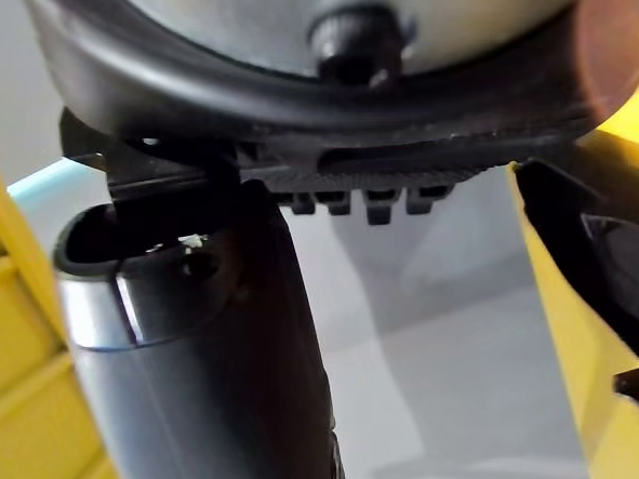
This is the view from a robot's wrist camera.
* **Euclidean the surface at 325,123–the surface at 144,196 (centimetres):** 3.7
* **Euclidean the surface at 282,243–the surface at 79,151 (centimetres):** 4.3
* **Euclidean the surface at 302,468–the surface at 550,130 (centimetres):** 8.4
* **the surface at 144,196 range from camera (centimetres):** 6.0
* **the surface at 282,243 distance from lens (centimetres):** 6.9
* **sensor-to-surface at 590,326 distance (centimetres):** 8.3
